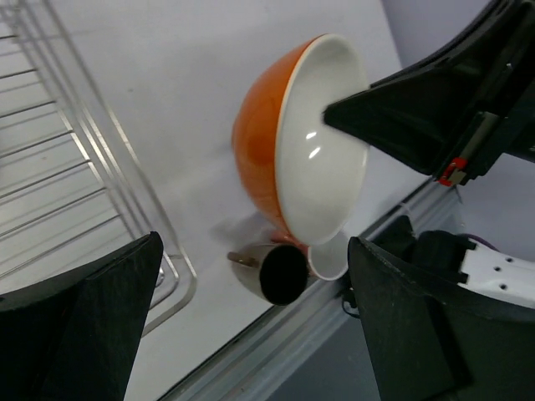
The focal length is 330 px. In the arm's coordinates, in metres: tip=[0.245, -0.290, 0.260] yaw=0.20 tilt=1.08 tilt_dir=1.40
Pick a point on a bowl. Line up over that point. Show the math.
Bowl: pixel (302, 169)
Spot straight below the gripper: (135, 232)
Gap right in the picture ≈ 0.067 m
Gap up in the picture ≈ 0.048 m
Picture right, in the arm's axes = (cos(yaw), sin(yaw)) = (cos(0.20), sin(0.20)) = (0.980, 0.199)
Picture up, in the arm's axes = (-sin(yaw), cos(yaw)) = (-0.199, 0.980)
Move = gap right × picture right + gap up × picture up = 0.067 × (0.980, 0.199) + 0.048 × (-0.199, 0.980) = (0.056, 0.060) m
New position = tip + move = (0.245, -0.290) + (0.056, 0.060) = (0.301, -0.230) m
Distance to move = √(0.056² + 0.060²) = 0.082 m
Lined up already (within 0.02 m)? 0.082 ≥ 0.02, so no
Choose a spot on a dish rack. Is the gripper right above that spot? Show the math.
Dish rack: pixel (78, 198)
Spot straight below the gripper: (135, 232)
Gap right in the picture ≈ -0.056 m
Gap up in the picture ≈ 0.034 m
Picture right, in the arm's axes = (cos(yaw), sin(yaw)) = (cos(0.20), sin(0.20)) = (0.980, 0.199)
Picture up, in the arm's axes = (-sin(yaw), cos(yaw)) = (-0.199, 0.980)
Move = gap right × picture right + gap up × picture up = -0.056 × (0.980, 0.199) + 0.034 × (-0.199, 0.980) = (-0.062, 0.022) m
New position = tip + move = (0.245, -0.290) + (-0.062, 0.022) = (0.183, -0.268) m
Distance to move = √((-0.062)² + 0.022²) = 0.066 m
Lined up (within 0.02 m)? 0.066 ≥ 0.02, so no
